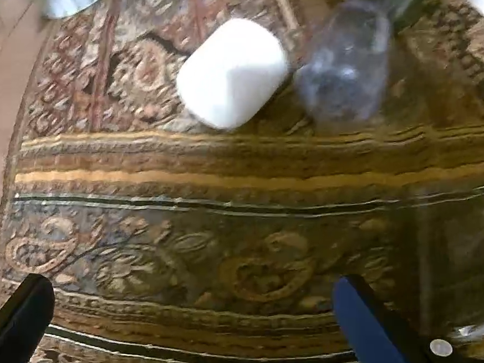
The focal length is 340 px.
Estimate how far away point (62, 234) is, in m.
0.249
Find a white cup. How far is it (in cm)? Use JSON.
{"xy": [239, 67], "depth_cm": 23.2}
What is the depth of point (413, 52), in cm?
29.2
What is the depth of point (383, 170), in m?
0.236
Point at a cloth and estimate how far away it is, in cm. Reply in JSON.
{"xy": [195, 354], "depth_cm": 19.6}
